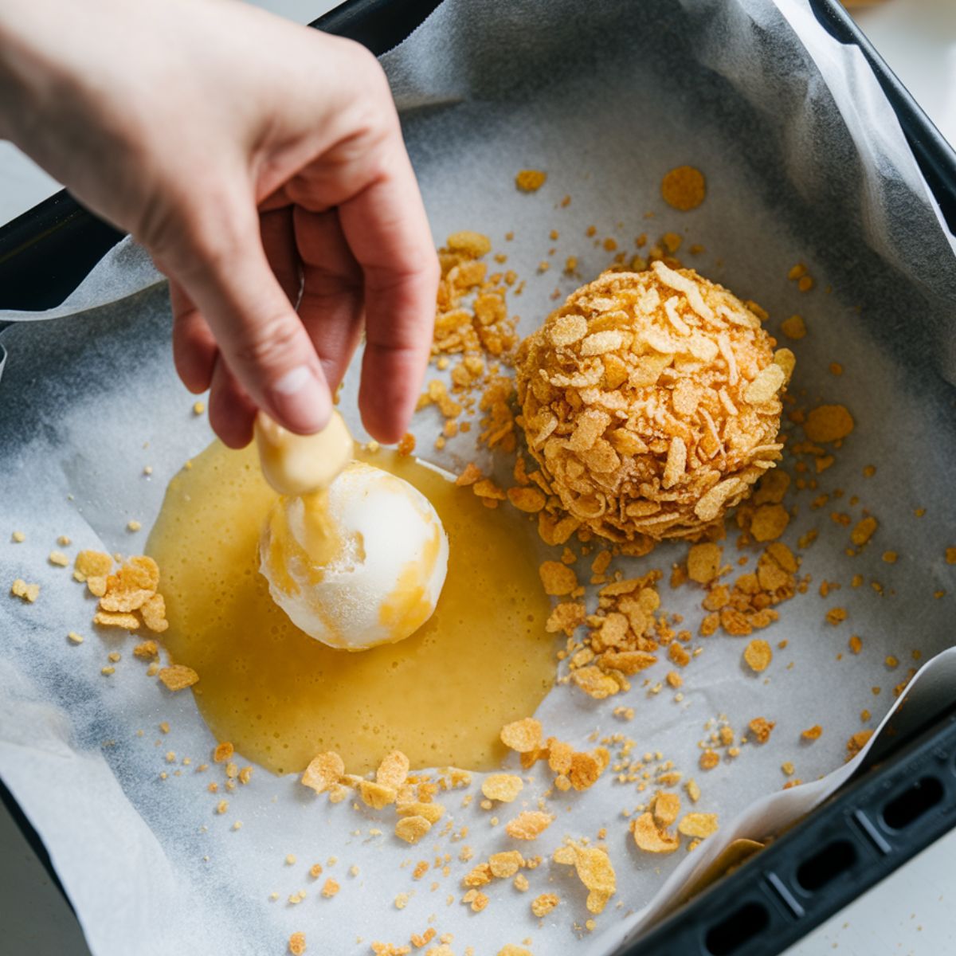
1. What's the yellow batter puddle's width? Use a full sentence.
Edge to edge, the yellow batter puddle spans 121 mm.
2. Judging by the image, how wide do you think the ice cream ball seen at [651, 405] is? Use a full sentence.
The ice cream ball seen at [651, 405] measures 77 mm across.
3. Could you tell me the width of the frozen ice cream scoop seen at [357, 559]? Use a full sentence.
Side to side, the width of the frozen ice cream scoop seen at [357, 559] is about 53 mm.
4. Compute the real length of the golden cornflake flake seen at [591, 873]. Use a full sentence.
The estimate for the length of the golden cornflake flake seen at [591, 873] is 19 mm.
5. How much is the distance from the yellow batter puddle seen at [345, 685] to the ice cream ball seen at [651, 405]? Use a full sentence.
The distance of the yellow batter puddle seen at [345, 685] from the ice cream ball seen at [651, 405] is about 129 mm.
